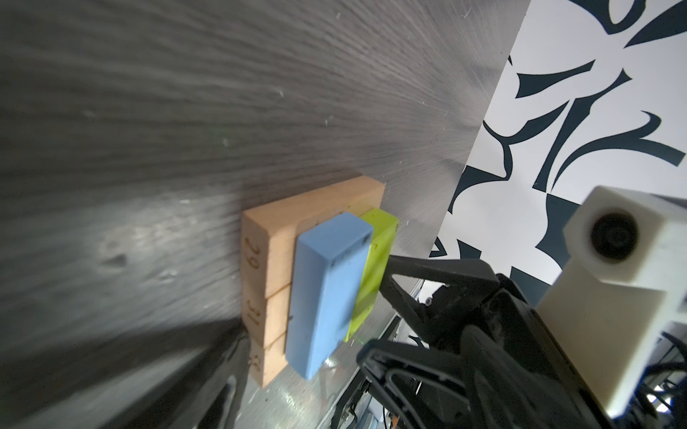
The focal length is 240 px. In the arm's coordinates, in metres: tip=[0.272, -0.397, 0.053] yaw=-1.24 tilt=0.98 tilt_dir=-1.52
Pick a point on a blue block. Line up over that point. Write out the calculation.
Blue block: at (326, 282)
Going straight down, the gripper lands at: (330, 327)
Gap right in the image ≈ 0.001 m
Gap up in the image ≈ 0.029 m
Image right, in the arm's axes = (cos(yaw), sin(yaw)) = (cos(-1.24), sin(-1.24)) = (0.325, -0.946)
Image up, in the arm's axes = (-sin(yaw), cos(yaw)) = (0.946, 0.325)
Move = gap right · image right + gap up · image up = 0.001 · (0.325, -0.946) + 0.029 · (0.946, 0.325) = (0.028, 0.008) m
Target = tip + move = (0.272, -0.397) + (0.028, 0.008) = (0.300, -0.389) m
Length of the move = √(0.028² + 0.008²) = 0.029 m
Lined up before moving (within 0.02 m)? 0.029 ≥ 0.02, so no
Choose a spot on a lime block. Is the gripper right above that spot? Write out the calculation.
Lime block: at (375, 260)
Going straight down, the gripper lands at: (330, 327)
Gap right in the image ≈ 0.033 m
Gap up in the image ≈ 0.008 m
Image right, in the arm's axes = (cos(yaw), sin(yaw)) = (cos(-1.24), sin(-1.24)) = (0.325, -0.946)
Image up, in the arm's axes = (-sin(yaw), cos(yaw)) = (0.946, 0.325)
Move = gap right · image right + gap up · image up = 0.033 · (0.325, -0.946) + 0.008 · (0.946, 0.325) = (0.018, -0.029) m
Target = tip + move = (0.272, -0.397) + (0.018, -0.029) = (0.290, -0.426) m
Length of the move = √(0.018² + (-0.029)²) = 0.034 m
Lined up (within 0.02 m)? 0.034 ≥ 0.02, so no
